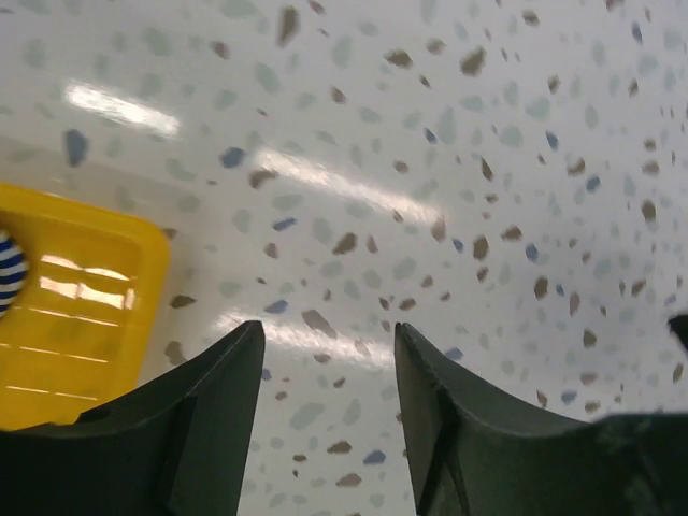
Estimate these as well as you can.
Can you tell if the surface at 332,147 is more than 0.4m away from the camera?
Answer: no
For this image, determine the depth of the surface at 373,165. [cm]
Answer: 29.5cm
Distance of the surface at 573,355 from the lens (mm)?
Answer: 376mm
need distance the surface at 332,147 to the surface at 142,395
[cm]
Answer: 22.9cm
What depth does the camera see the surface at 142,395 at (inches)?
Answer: 3.3in
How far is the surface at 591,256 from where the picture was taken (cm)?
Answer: 36.4cm
